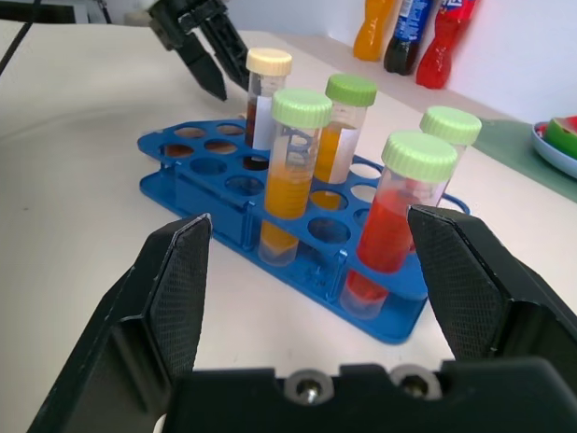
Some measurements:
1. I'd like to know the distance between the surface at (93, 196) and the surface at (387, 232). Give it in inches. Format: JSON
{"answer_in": 9.2}
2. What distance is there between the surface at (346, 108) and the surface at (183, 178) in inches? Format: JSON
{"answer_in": 4.9}
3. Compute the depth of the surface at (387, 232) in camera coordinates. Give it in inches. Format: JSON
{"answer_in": 7.5}
